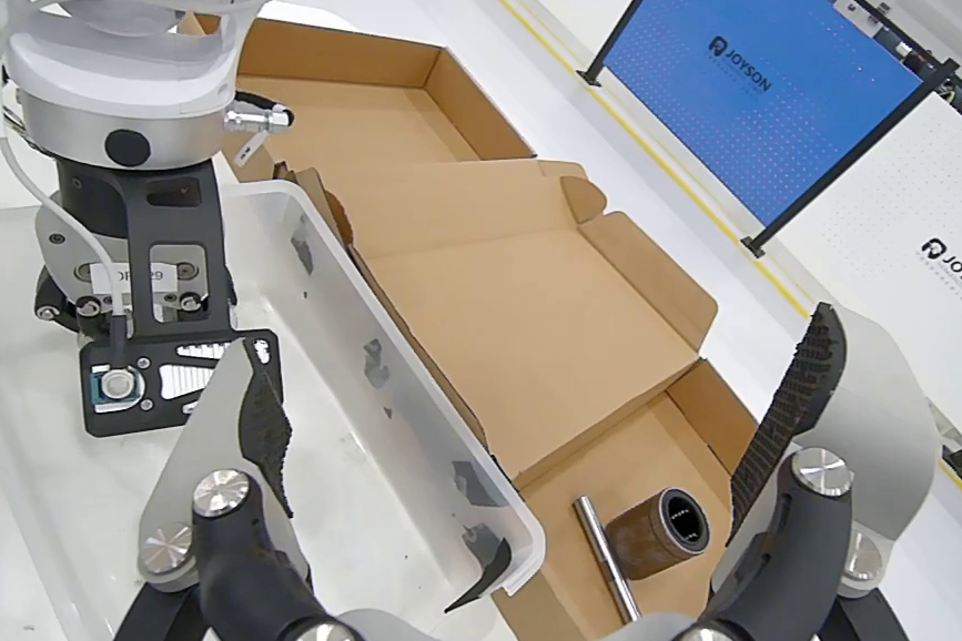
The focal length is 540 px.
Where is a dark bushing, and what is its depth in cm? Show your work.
Position in the image: (665, 530)
Endpoints: (613, 551), (703, 512)
Size in pixels = √((703 − 613)² + (551 − 512)²) = 98 px
True size ≈ 7.6 cm
Depth = focal length × true size ÷ size in pixels = 540 × 7.6 ÷ 98 = 41.9 cm
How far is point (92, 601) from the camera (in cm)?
26.3
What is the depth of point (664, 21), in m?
2.80
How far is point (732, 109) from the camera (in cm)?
269.4
